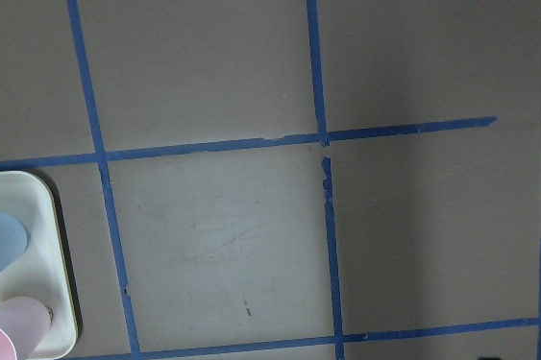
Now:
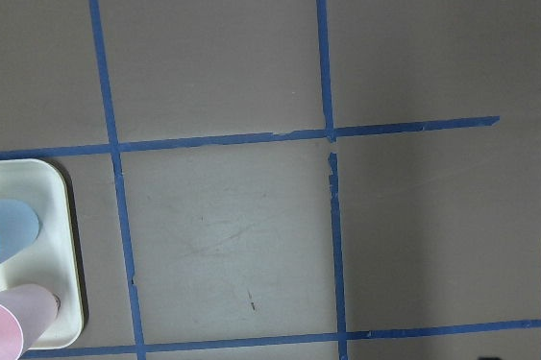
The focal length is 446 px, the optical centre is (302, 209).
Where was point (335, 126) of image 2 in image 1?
[328, 130]
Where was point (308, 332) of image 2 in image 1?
[305, 336]
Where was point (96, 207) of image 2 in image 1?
[85, 218]
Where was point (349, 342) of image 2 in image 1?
[346, 344]
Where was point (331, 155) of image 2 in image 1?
[325, 159]
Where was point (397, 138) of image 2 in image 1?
[391, 141]
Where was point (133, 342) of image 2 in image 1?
[128, 350]
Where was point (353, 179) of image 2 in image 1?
[347, 183]
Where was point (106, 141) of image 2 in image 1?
[91, 150]
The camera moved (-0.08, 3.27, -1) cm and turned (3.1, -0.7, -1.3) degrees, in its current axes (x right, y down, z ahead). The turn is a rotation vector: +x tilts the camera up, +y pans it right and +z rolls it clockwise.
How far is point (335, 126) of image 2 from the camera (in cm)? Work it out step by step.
Match in image 1: (328, 130)
Lens distortion: small
Corrected for the turn = (328, 130) rotated by (-3.1, 0.7, 1.3) degrees = (335, 155)
Parallax in y = 155 - 126 = 29 px
Pixels from centre = 155 - 209 = -54 px
Depth = (focal length * move down - pixels from centre * move ahead) / parallax = (446 * 3.27 - (-54) * (-1)) / 29 = (1458.42 - 54) / 29 = 1404.42 / 29 = 48.4 cm
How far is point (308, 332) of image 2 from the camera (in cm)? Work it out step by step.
Match in image 1: (305, 336)
Lens distortion: small
Corrected for the turn = (305, 336) rotated by (-3.1, 0.7, 1.3) degrees = (307, 363)
Parallax in y = 363 - 332 = 31 px
Pixels from centre = 363 - 209 = 154 px
Depth = (focal length * move down - pixels from centre * move ahead) / parallax = (446 * 3.27 - 154 * (-1)) / 31 = (1458.42 - (-154)) / 31 = 1612.42 / 31 = 52.0 cm
